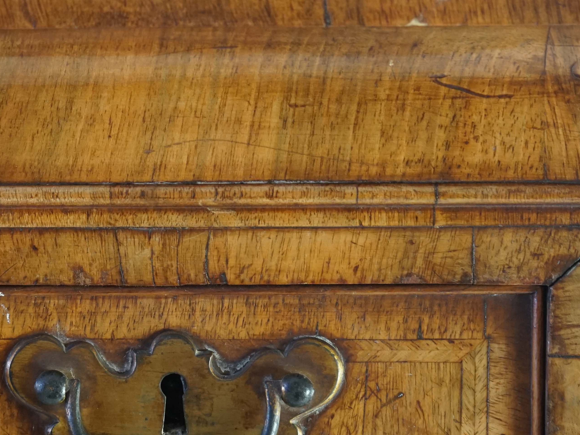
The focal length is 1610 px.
Distance, the spot at pixel [257, 298] to the shaped brass escutcheon seen at [174, 409]? [cm] -> ~4.6 cm
Distance, the spot at pixel [134, 193] to the spot at pixel [78, 243]? [cm] -> ~2.7 cm
Say the depth of the shaped brass escutcheon seen at [174, 409]. [cm] -> ~53.1 cm
Need depth of the spot at pixel [134, 193] from the camera. [cm] -> ~51.8 cm
Depth reading at the spot at pixel [359, 52]? [cm] -> ~50.9 cm
What depth would a depth sensor at the camera report for the spot at pixel [257, 298]? [cm] -> ~52.8 cm
Distance of the spot at pixel [78, 243] from the lens? [cm] -> ~52.7 cm
